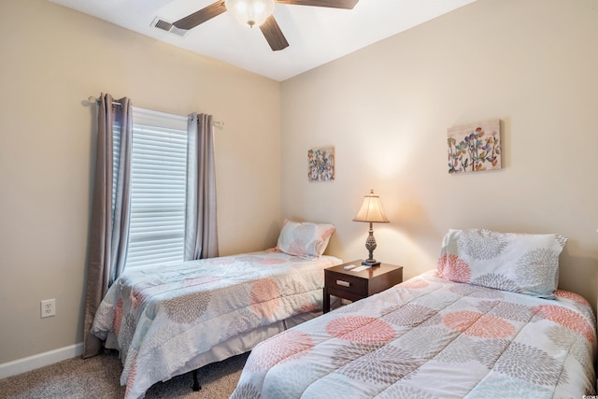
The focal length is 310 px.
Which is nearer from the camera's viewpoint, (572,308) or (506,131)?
(572,308)

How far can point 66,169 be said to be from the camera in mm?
2338

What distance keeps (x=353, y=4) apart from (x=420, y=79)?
1072 millimetres

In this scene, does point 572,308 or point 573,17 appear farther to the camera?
point 573,17

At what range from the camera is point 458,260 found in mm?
2006

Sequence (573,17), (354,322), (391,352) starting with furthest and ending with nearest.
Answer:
(573,17) → (354,322) → (391,352)

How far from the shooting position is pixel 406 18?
2.44 meters

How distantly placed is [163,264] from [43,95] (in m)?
1.56

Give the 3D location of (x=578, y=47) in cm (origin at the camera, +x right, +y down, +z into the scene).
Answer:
(168, -91, 185)

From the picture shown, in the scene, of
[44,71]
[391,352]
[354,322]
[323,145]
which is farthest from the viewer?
[323,145]

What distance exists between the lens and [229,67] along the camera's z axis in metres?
3.28

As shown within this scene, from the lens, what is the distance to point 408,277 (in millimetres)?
2602

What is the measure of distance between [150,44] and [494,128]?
288 cm

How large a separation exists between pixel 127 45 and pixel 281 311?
2.54 metres

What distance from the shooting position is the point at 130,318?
2.00 metres

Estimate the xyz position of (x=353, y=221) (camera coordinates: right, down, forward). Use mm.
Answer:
(531, 218, 3004)

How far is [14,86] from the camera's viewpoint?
214 centimetres

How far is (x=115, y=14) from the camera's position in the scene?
2412mm

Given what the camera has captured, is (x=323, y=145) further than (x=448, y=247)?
Yes

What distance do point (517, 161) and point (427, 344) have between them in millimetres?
1531

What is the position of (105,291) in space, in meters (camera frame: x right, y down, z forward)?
(-1.50, 0.71, 2.39)

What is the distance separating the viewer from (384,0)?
2215mm

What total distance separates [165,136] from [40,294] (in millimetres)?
1545
